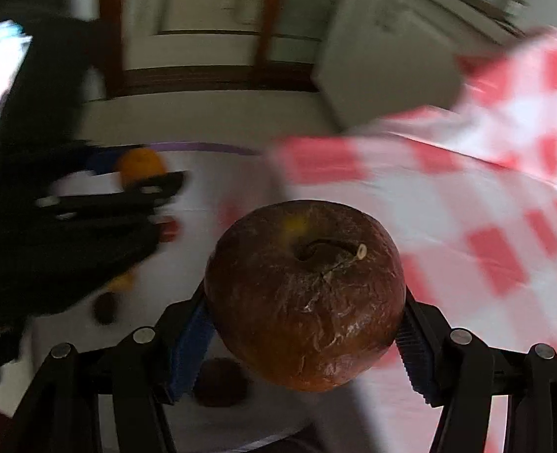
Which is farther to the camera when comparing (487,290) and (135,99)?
(135,99)

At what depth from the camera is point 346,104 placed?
3.865ft

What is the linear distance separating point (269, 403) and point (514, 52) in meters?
0.449

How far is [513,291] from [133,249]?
0.799ft

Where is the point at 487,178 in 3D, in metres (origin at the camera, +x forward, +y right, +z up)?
(0.241, 0.202, 0.043)

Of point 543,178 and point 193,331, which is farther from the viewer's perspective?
point 543,178

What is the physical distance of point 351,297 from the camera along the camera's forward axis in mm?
64

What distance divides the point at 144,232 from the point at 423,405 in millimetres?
158

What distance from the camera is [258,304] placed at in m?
0.067

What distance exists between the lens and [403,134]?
0.790 feet

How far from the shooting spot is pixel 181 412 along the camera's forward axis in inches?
10.62

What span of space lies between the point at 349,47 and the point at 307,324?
4.240 feet

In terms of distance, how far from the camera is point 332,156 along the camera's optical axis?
20.3cm

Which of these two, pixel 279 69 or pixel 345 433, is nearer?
pixel 345 433

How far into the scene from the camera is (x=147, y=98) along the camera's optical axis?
4.032 ft

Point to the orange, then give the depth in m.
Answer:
(141, 165), 0.183 m

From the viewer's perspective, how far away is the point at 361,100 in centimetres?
107.8

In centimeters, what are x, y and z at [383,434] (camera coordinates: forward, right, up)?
(11.1, 4.6, -9.8)
